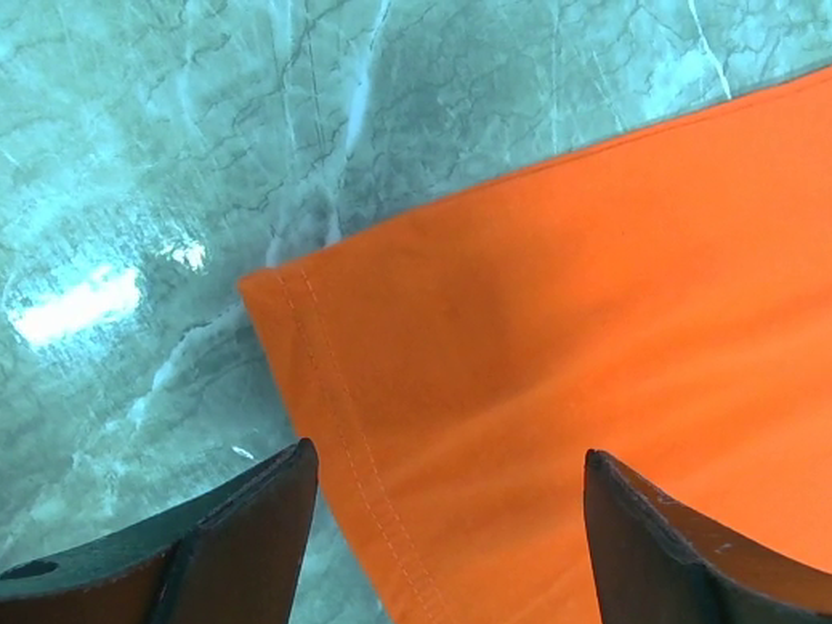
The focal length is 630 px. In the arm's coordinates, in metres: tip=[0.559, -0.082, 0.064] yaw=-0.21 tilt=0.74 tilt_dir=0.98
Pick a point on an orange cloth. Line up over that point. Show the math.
Orange cloth: pixel (733, 297)
Spot straight below the gripper: (407, 418)
Error right in the picture: about 0.115 m
Error up in the picture: about 0.035 m
Picture right, in the arm's axes = (cos(yaw), sin(yaw)) = (cos(-0.21), sin(-0.21)) = (0.978, -0.208)
Picture up, in the arm's axes = (-sin(yaw), cos(yaw)) = (0.208, 0.978)
Move = error right * picture right + error up * picture up = 0.115 * (0.978, -0.208) + 0.035 * (0.208, 0.978) = (0.120, 0.010) m
Goal = tip + move = (0.559, -0.082) + (0.120, 0.010) = (0.679, -0.072) m
Distance to move = sqrt(0.120^2 + 0.010^2) = 0.120 m
Lined up already (within 0.02 m)? 0.120 >= 0.02, so no
